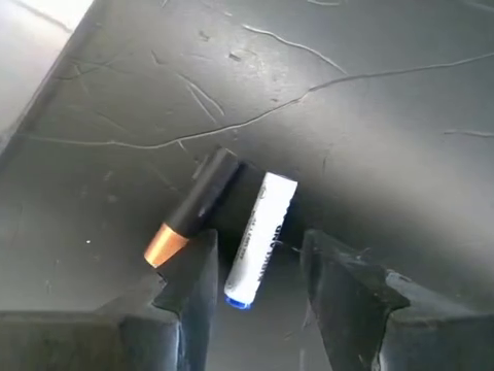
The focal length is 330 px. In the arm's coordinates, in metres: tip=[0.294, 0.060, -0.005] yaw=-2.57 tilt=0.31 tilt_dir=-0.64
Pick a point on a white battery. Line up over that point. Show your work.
White battery: pixel (278, 187)
Where the gripper would land: (260, 246)
Error right in the image ≈ 0.004 m
Error up in the image ≈ 0.020 m
Image right, in the arm's axes = (cos(yaw), sin(yaw)) = (cos(-2.57), sin(-2.57)) = (-0.841, -0.541)
Image up, in the arm's axes = (-sin(yaw), cos(yaw)) = (0.541, -0.841)
Move = error right × image right + error up × image up = 0.004 × (-0.841, -0.541) + 0.020 × (0.541, -0.841) = (0.007, -0.019) m
New position = tip + move = (0.294, 0.060) + (0.007, -0.019) = (0.301, 0.041) m
Length of the move = √(0.007² + (-0.019)²) = 0.02025 m
Lined up before moving (within 0.02 m)? 0.02025 ≥ 0.02, so no
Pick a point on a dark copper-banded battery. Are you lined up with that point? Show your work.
Dark copper-banded battery: pixel (184, 222)
Where the gripper would land: (260, 246)
Error right in the image ≈ -0.024 m
Error up in the image ≈ 0.008 m
Image right, in the arm's axes = (cos(yaw), sin(yaw)) = (cos(-2.57), sin(-2.57)) = (-0.841, -0.541)
Image up, in the arm's axes = (-sin(yaw), cos(yaw)) = (0.541, -0.841)
Move = error right × image right + error up × image up = -0.024 × (-0.841, -0.541) + 0.008 × (0.541, -0.841) = (0.025, 0.006) m
New position = tip + move = (0.294, 0.060) + (0.025, 0.006) = (0.319, 0.066) m
Length of the move = √(0.025² + 0.006²) = 0.026 m
Lined up (within 0.02 m)? 0.026 ≥ 0.02, so no
